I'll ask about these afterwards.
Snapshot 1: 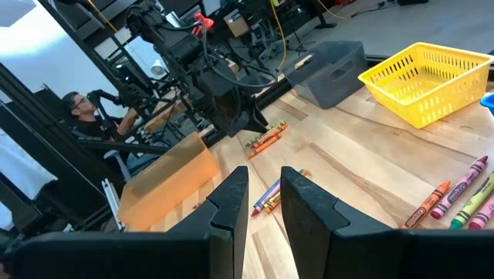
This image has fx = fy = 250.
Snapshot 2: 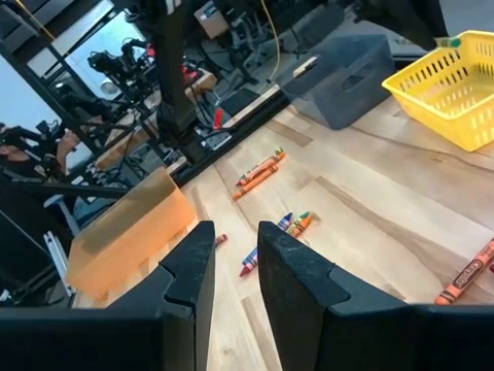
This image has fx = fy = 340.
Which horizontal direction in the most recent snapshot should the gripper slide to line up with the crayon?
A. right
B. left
A.
